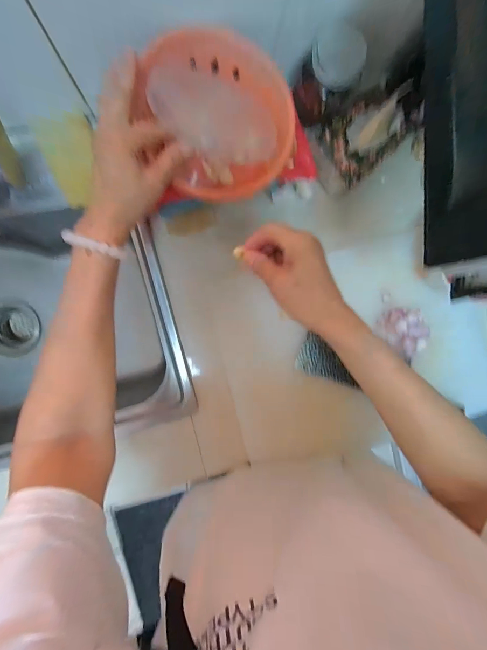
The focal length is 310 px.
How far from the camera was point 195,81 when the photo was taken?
37.1cm

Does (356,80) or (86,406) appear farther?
(356,80)

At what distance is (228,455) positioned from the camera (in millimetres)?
473

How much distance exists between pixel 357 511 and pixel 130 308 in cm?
50.2

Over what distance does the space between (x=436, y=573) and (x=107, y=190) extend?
0.39 m

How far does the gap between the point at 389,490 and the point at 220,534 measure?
194mm

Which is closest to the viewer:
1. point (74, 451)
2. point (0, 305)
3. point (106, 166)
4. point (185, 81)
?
point (74, 451)

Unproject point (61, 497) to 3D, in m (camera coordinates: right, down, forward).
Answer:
(-0.122, 0.115, 0.207)

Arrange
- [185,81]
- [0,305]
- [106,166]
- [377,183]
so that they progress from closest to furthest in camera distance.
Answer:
[106,166]
[185,81]
[377,183]
[0,305]

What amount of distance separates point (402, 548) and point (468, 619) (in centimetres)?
5.9

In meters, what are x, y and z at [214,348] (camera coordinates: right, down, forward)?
(-0.045, 0.036, 0.475)

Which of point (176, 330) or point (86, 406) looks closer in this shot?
point (86, 406)

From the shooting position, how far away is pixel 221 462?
473mm

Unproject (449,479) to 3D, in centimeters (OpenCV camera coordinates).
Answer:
(18.2, 13.6, 27.2)

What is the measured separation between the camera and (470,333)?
49.9 cm

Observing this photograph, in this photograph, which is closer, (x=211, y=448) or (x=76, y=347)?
(x=76, y=347)

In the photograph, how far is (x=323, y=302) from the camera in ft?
0.88

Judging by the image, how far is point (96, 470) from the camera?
0.26 m

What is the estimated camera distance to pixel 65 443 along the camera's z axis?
9.73 inches

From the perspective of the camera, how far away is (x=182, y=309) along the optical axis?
0.46m

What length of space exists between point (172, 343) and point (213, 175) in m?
0.24

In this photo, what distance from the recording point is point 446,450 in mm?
271

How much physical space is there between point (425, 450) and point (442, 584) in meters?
0.11
